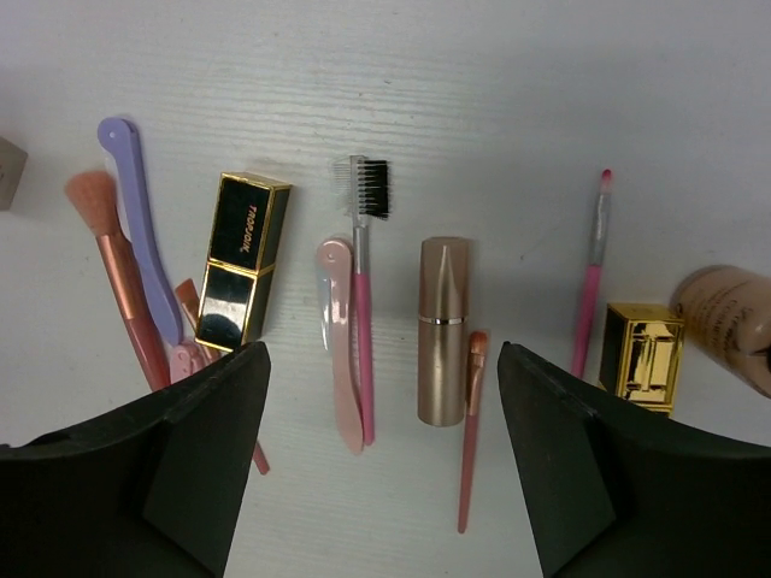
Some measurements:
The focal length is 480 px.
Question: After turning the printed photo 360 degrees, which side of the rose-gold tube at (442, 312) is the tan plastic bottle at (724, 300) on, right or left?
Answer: right

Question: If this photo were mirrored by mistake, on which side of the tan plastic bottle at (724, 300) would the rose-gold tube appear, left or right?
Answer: right

